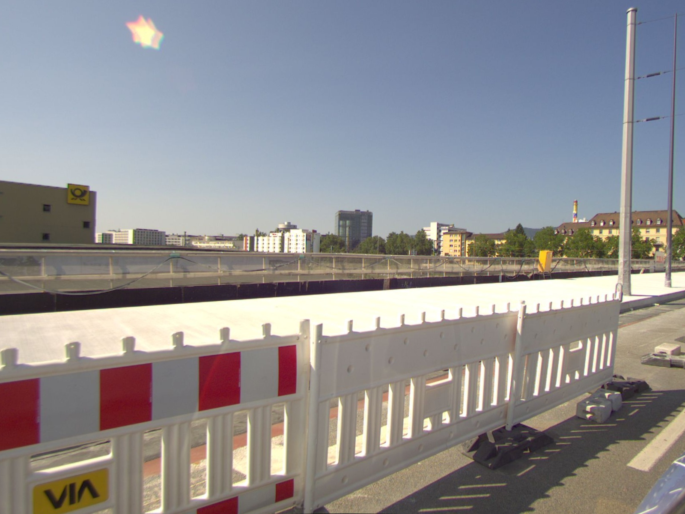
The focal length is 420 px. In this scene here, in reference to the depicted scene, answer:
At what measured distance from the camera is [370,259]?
1408cm

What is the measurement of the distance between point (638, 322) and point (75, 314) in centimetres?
1172

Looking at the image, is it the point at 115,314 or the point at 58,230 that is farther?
the point at 58,230

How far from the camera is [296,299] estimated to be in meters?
10.4

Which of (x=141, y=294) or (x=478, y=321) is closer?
(x=478, y=321)

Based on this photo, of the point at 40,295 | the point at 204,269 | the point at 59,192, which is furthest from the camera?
the point at 59,192

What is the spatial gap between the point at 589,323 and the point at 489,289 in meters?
4.80

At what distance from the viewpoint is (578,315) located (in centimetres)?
1021

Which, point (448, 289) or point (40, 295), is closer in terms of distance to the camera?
point (40, 295)

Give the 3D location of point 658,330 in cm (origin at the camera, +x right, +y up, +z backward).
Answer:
(639, -144, -856)

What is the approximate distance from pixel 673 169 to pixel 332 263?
16945 mm

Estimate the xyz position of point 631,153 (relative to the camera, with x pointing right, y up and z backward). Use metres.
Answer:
(9.98, 3.42, -14.52)

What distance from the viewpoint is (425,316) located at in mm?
8581

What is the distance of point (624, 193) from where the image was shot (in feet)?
48.2

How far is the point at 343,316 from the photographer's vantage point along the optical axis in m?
8.38

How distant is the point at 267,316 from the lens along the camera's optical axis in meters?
8.10

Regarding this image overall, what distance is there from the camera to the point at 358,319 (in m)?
8.04

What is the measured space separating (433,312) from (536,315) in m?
2.28

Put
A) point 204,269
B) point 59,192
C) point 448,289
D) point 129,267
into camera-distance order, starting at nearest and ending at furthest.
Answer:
1. point 129,267
2. point 204,269
3. point 448,289
4. point 59,192

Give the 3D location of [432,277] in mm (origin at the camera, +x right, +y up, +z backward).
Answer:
(3441, -751, -16193)

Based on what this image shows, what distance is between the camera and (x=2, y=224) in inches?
2824

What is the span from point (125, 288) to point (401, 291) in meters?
7.53

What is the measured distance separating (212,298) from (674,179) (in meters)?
20.5
